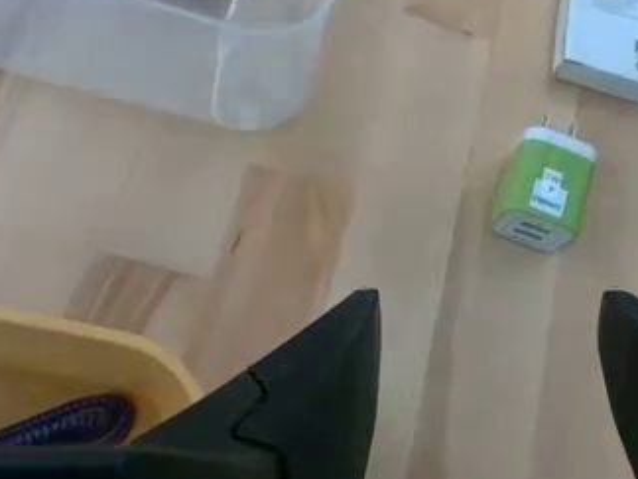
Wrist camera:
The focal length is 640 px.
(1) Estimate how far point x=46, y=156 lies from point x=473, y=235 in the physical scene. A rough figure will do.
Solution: 17 cm
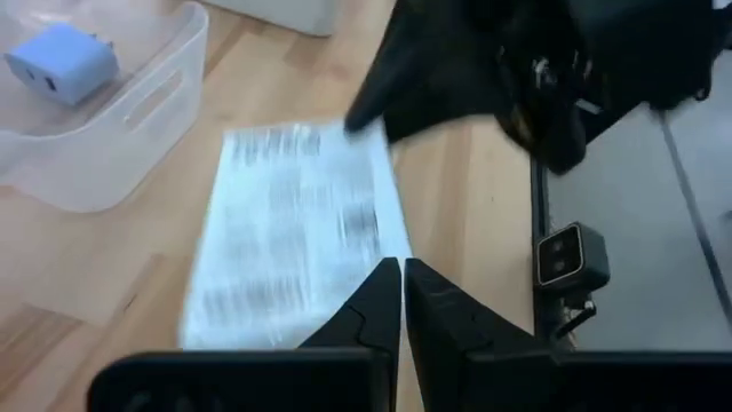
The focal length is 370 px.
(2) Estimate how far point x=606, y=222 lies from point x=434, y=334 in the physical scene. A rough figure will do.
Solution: 206 cm
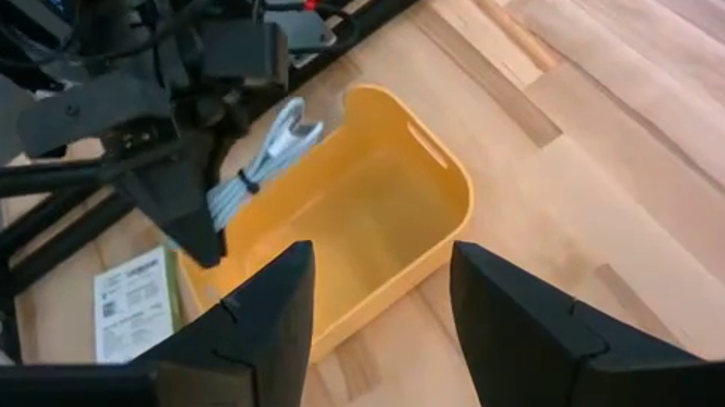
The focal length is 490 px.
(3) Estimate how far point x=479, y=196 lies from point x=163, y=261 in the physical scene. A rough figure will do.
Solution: 29 cm
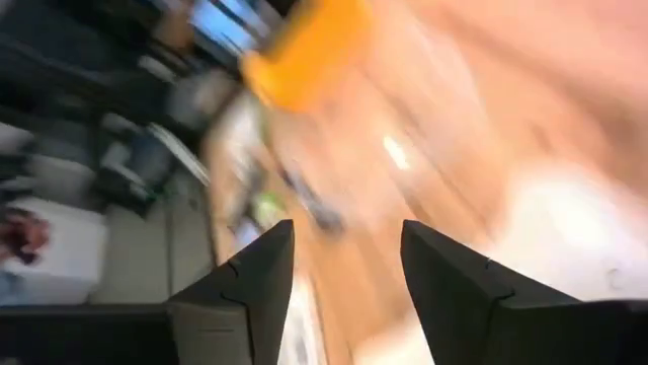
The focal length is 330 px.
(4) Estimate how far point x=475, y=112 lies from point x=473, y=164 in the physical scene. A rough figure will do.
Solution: 6 cm
